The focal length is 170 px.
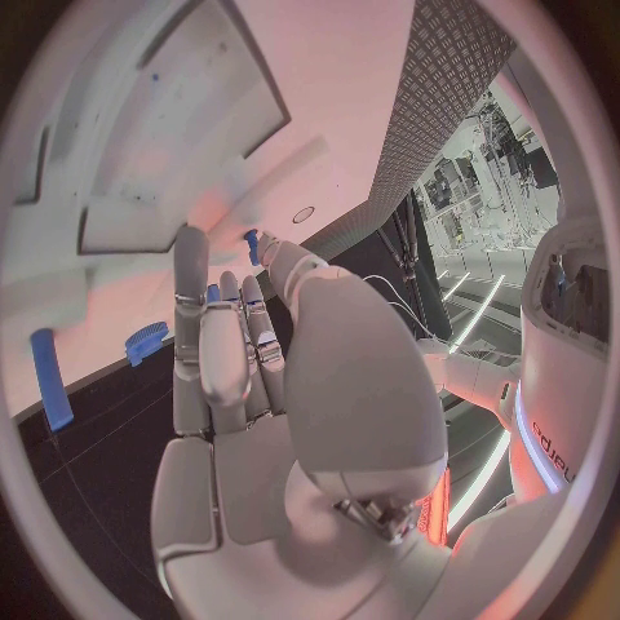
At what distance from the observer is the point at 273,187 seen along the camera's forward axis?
0.10 meters

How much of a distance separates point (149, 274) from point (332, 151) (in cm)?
14.0

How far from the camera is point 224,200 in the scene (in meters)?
0.08

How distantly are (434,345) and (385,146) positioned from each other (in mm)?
449

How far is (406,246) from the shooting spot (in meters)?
0.61

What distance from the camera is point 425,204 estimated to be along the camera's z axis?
97.71 inches

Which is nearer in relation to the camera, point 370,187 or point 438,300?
point 370,187

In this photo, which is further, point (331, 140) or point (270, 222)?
point (270, 222)

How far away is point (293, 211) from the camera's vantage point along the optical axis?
0.14m

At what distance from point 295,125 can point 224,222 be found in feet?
0.20

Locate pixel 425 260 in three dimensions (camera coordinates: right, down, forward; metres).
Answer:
(0.997, -0.326, 1.197)

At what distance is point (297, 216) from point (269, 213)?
0.126ft

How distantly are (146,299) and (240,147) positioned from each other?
13.8 cm

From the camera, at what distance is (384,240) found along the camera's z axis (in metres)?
0.62

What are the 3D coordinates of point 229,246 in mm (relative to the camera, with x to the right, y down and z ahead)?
(-60, -41, 129)

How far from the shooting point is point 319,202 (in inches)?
6.14

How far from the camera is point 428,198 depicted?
2396 mm

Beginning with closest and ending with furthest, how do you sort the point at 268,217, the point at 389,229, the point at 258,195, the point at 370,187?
the point at 258,195 < the point at 268,217 < the point at 370,187 < the point at 389,229

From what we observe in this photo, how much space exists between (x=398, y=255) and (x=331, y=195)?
0.59 metres

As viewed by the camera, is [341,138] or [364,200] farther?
[364,200]

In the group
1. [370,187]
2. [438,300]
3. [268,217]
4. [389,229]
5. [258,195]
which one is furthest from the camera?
[438,300]

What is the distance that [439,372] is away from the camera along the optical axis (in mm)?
375

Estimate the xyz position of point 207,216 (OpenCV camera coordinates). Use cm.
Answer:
(-5.2, -4.1, 8.1)
